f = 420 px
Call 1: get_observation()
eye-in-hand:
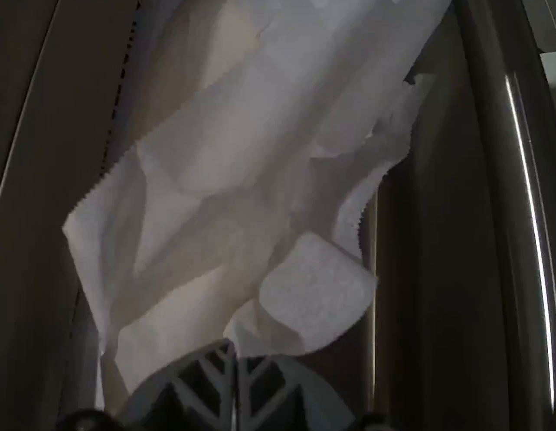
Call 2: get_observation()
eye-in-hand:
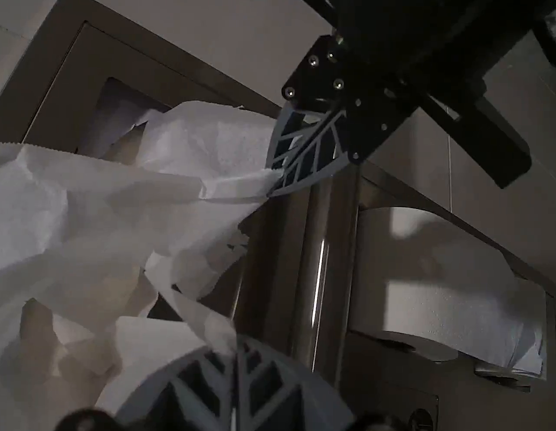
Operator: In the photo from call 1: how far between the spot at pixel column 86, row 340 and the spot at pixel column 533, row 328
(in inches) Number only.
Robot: 6.9
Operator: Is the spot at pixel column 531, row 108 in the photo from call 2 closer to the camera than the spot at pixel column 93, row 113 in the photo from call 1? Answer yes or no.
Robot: No.
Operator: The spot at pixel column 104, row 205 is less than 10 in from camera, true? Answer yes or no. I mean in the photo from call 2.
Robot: Yes.
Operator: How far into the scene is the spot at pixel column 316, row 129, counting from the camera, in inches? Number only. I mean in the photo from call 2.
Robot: 8.0
